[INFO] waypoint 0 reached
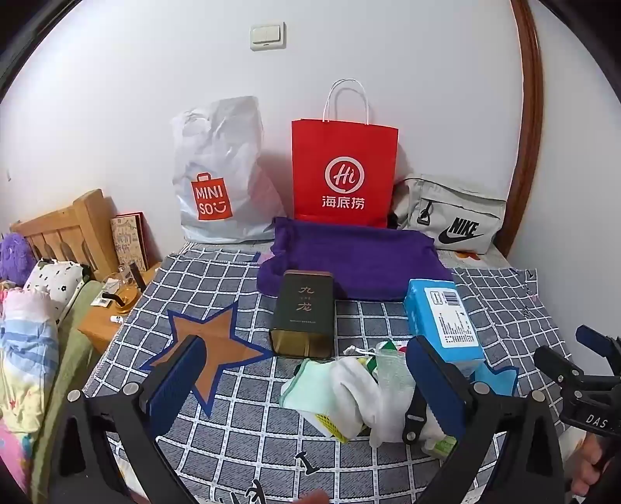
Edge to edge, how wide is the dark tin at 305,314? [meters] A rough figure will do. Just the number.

0.08

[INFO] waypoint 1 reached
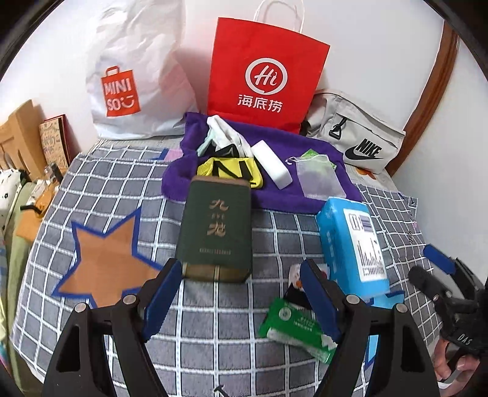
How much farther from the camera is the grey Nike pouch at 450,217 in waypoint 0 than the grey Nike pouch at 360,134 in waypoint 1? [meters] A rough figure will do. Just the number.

0.12

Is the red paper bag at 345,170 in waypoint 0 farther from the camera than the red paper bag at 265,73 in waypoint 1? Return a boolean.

true

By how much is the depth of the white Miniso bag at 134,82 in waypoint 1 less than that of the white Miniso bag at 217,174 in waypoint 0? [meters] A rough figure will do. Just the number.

0.19

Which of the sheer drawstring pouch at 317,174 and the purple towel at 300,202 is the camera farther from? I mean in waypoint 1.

sheer drawstring pouch

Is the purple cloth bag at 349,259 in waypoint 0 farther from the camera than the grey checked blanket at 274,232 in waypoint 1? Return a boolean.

true

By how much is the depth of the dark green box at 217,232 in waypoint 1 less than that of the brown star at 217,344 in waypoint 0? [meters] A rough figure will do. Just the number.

0.13

